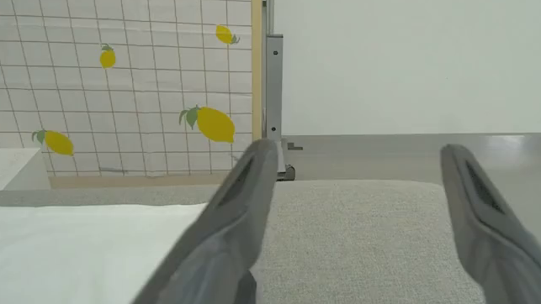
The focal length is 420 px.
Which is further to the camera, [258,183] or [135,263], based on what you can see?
[135,263]

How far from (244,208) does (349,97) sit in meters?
1.08

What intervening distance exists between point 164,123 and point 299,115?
0.36 meters

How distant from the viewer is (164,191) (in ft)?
1.66

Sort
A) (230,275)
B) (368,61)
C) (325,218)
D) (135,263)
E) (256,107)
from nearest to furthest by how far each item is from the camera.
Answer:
(230,275) → (135,263) → (325,218) → (256,107) → (368,61)

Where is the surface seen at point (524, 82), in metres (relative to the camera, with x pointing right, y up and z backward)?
(0.749, 0.201, -1.112)

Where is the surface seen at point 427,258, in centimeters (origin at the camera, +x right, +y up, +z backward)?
(15.1, -10.4, -39.0)

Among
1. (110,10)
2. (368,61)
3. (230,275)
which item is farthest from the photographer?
(368,61)

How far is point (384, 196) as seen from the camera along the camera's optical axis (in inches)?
19.03

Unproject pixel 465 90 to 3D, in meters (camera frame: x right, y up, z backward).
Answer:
(0.563, 0.176, -1.122)

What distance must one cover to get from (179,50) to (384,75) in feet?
1.76

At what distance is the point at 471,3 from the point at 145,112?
2.796ft

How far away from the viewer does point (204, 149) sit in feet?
3.33

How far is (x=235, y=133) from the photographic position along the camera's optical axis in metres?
0.99

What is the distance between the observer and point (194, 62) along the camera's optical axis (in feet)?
2.97

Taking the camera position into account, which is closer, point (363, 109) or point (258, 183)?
point (258, 183)

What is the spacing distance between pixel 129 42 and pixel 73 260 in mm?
599

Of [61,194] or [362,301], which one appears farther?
[61,194]

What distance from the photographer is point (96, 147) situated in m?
1.01

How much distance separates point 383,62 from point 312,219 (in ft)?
2.48

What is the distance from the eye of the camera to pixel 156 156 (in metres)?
1.02

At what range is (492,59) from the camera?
1.07m

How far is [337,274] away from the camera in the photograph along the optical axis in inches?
14.59
